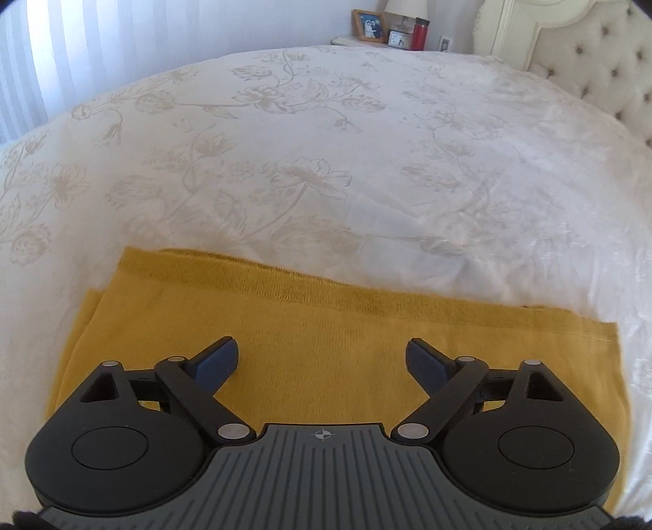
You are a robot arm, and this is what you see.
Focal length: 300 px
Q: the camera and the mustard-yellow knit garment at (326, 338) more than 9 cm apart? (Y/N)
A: Y
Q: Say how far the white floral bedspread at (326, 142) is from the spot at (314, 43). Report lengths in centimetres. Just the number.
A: 121.2
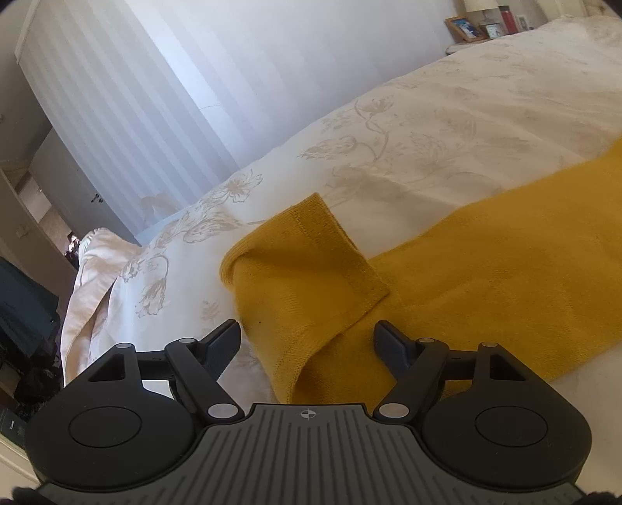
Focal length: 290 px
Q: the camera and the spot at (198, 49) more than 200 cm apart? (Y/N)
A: N
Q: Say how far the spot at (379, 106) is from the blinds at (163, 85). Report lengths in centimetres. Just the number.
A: 89.2
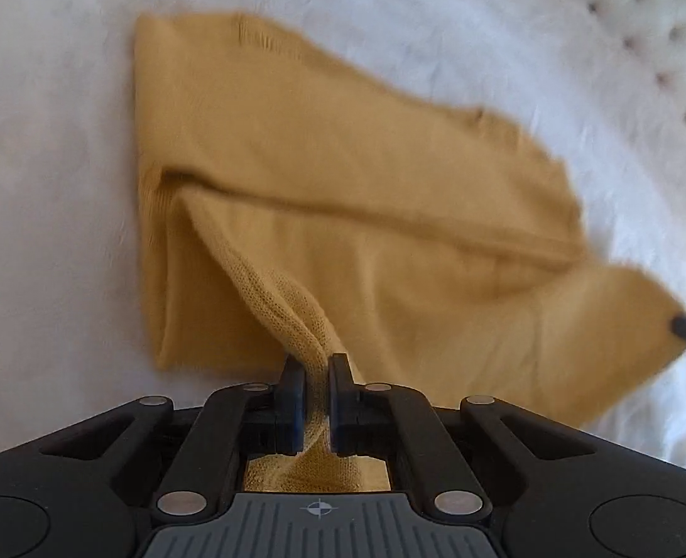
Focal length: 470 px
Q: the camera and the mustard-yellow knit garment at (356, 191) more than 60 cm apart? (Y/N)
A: N
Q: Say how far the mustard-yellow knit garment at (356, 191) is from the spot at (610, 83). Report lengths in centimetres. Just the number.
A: 103.0
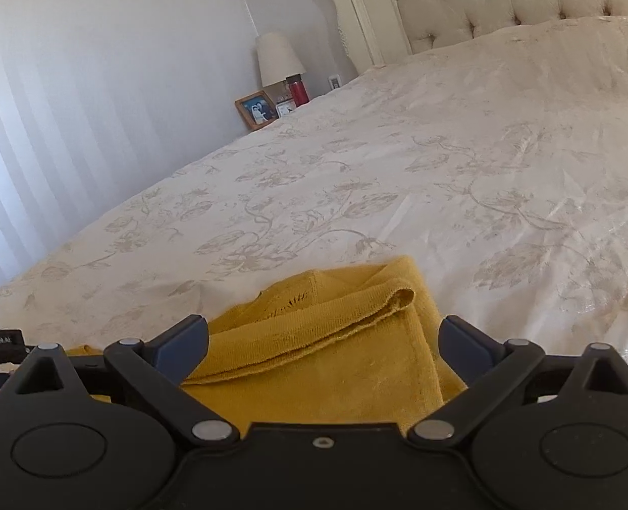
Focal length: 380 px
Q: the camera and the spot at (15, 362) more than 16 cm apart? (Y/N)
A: Y
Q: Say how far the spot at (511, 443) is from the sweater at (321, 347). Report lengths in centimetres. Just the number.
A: 17.9
